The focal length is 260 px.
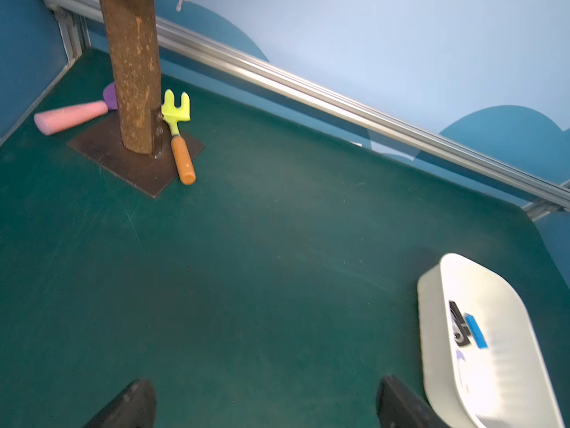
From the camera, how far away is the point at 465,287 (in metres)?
0.483

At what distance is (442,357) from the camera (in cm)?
34.9

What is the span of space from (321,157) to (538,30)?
16.08 inches

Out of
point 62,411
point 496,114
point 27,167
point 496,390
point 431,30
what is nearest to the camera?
point 62,411

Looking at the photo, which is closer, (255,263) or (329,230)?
(255,263)

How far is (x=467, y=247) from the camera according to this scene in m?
0.555

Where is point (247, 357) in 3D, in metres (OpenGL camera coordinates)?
(-0.044, -0.156, -0.297)

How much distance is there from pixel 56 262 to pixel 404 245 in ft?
1.693

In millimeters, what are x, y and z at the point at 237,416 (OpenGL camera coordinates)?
(-50, -198, -264)

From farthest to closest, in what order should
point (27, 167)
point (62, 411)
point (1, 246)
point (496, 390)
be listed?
point (496, 390) → point (27, 167) → point (1, 246) → point (62, 411)

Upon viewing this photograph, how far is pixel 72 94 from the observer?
39.4cm

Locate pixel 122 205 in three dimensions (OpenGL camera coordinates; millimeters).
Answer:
(-215, 11, -332)

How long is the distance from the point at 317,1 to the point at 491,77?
37.3cm

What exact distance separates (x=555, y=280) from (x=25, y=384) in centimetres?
91.8

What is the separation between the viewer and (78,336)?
0.248 meters

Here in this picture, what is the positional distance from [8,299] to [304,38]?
0.578m

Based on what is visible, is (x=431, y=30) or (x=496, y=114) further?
(x=496, y=114)

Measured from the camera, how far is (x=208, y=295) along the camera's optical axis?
0.315 meters

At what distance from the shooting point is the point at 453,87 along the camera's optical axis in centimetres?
57.6

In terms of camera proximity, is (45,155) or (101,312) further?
(45,155)

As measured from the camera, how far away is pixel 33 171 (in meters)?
0.313

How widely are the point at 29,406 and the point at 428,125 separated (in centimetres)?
78.7

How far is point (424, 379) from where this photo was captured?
0.365 m
